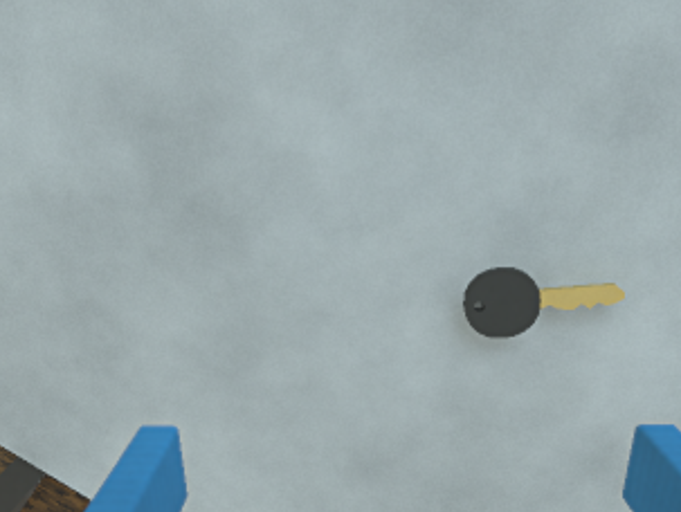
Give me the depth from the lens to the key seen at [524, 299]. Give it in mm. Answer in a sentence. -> Relative to the camera, the key seen at [524, 299] sits at a depth of 179 mm.
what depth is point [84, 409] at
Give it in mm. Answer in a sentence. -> The z-distance from the camera to point [84, 409] is 214 mm.
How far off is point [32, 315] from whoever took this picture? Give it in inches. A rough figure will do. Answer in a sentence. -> The z-distance from the camera to point [32, 315] is 8 in.
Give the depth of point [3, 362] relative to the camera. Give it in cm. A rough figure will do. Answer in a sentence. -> From the viewpoint of this photo, point [3, 362] is 21 cm away.
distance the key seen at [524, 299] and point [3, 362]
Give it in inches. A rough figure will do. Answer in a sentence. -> The straight-line distance between the key seen at [524, 299] and point [3, 362] is 8 in.
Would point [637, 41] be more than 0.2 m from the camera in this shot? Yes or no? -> No.
